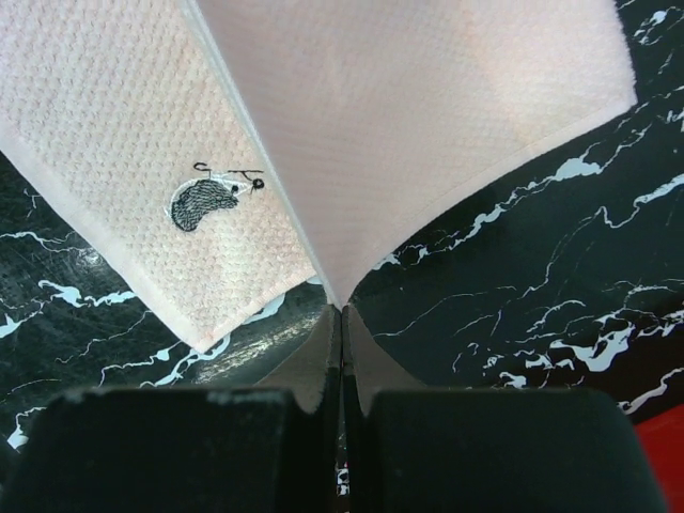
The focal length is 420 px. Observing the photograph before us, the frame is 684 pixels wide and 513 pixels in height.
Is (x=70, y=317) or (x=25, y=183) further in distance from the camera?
(x=70, y=317)

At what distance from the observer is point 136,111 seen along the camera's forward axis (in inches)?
7.69

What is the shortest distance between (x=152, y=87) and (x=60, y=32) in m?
0.042

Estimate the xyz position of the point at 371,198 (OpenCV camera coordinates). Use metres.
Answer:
(0.012, -0.031, 0.209)

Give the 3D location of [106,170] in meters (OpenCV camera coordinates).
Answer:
(-0.116, -0.044, 0.200)

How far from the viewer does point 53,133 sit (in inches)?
7.60

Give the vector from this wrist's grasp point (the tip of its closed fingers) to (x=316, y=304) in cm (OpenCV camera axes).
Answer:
(-1.5, 0.5, 8.8)

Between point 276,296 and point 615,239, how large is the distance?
0.205m

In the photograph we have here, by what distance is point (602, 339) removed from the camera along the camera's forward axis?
0.271 meters

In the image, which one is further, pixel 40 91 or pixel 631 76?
pixel 631 76

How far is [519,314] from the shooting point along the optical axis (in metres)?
0.257

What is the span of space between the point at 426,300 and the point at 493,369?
6.8cm

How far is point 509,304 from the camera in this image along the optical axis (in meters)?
0.254

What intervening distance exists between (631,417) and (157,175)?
34.3 cm

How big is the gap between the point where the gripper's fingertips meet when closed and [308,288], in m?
0.086

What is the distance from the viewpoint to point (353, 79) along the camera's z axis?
0.195 metres

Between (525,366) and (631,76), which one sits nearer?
(631,76)

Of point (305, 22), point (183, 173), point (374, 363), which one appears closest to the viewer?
point (374, 363)

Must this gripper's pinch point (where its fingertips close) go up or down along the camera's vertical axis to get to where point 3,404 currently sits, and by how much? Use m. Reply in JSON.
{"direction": "down", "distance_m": 0.059}

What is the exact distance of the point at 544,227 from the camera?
0.794 ft

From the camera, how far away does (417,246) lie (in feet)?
0.769

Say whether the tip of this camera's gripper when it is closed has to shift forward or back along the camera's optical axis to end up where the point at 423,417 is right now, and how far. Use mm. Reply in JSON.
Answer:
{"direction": "back", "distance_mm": 117}

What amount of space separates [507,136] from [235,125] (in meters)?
0.141

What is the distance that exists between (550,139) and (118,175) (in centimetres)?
22.5

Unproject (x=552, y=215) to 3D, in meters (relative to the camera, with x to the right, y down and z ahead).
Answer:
(0.119, -0.026, 0.241)

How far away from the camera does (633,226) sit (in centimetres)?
25.0

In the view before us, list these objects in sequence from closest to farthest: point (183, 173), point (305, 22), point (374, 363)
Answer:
1. point (374, 363)
2. point (305, 22)
3. point (183, 173)
